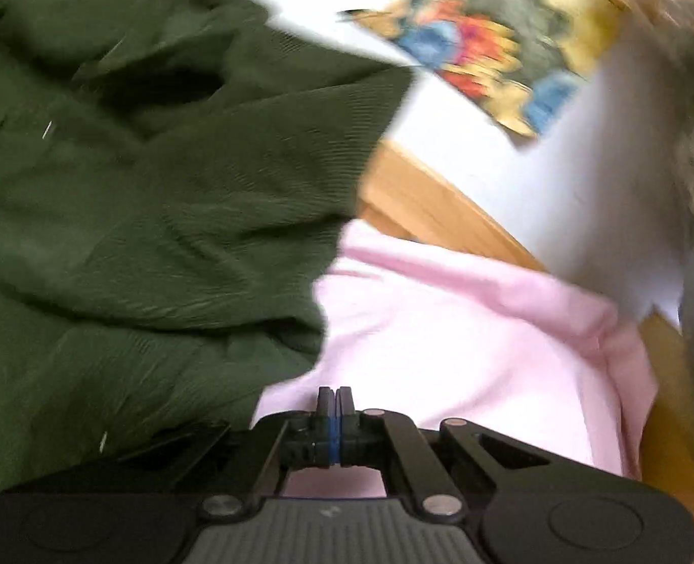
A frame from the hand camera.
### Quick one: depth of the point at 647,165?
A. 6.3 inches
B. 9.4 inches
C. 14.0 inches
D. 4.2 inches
C

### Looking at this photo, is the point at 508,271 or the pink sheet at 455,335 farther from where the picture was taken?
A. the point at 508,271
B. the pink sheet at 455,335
A

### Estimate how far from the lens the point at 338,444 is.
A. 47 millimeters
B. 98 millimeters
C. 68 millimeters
B

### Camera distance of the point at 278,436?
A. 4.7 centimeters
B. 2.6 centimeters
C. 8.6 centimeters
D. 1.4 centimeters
C

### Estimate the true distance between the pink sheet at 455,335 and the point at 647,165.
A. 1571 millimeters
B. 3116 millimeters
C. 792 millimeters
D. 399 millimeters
D

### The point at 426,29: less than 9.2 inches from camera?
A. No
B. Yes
A

